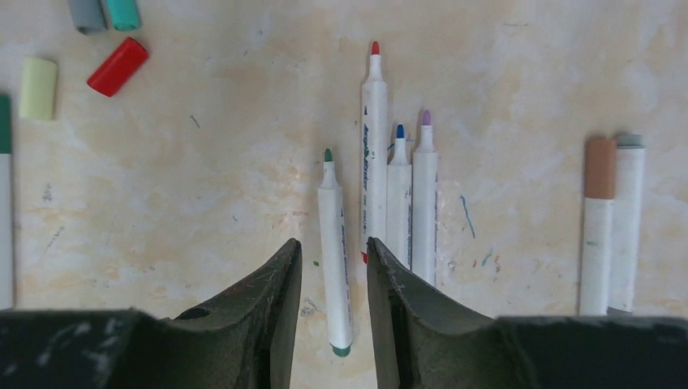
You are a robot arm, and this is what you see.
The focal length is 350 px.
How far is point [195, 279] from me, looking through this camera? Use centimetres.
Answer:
19.3 centimetres
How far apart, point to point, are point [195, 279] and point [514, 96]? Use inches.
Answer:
7.7 inches
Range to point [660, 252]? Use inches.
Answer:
7.5 inches
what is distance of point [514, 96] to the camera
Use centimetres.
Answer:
17.9 centimetres
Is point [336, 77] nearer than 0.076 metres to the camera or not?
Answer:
no
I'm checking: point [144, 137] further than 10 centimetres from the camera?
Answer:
yes
